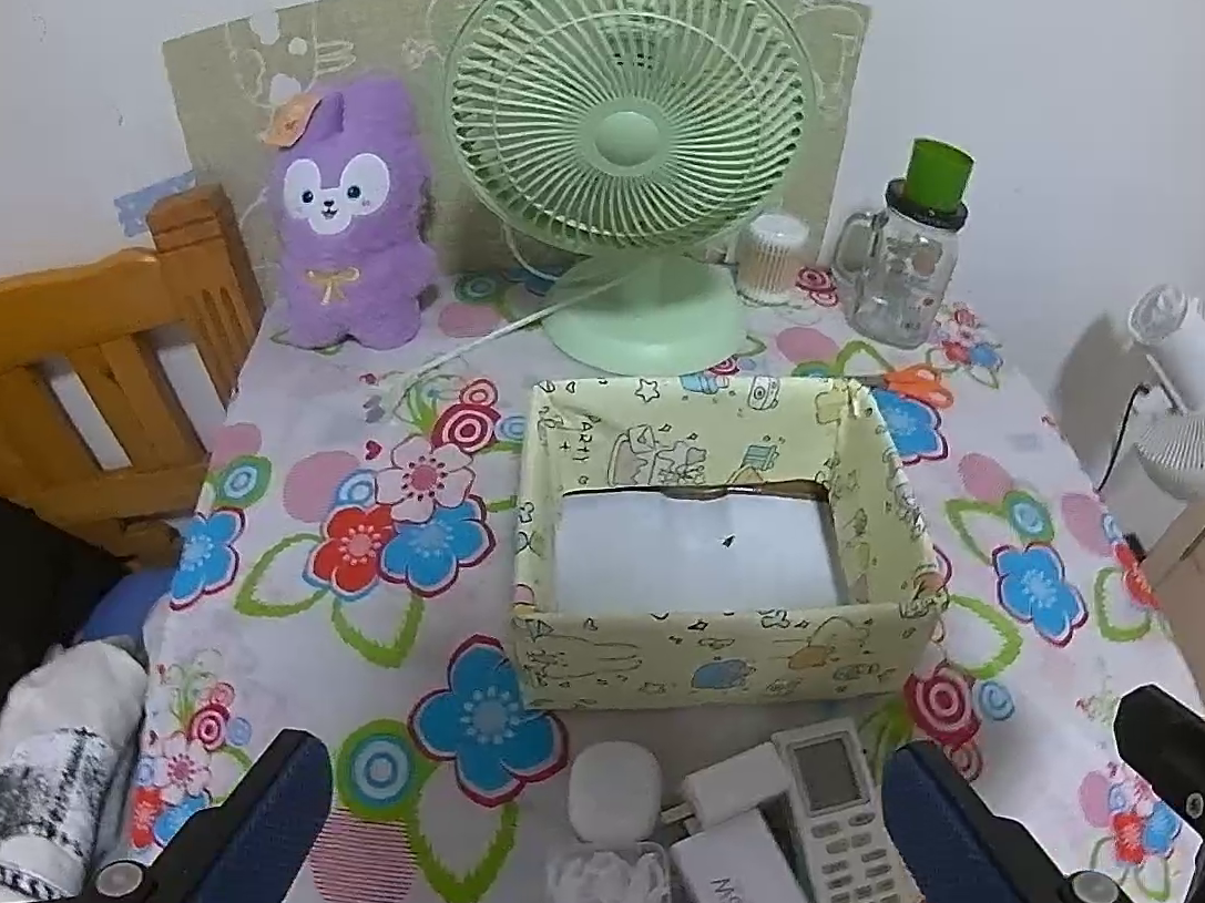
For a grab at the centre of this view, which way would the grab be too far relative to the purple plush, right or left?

Right.

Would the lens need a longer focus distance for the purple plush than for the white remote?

Yes.

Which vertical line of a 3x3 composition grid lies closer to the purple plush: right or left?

Left.

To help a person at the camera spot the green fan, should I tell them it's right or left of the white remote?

Left.

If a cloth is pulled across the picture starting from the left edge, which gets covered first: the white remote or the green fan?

The green fan.

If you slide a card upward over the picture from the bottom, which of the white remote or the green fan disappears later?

The green fan.

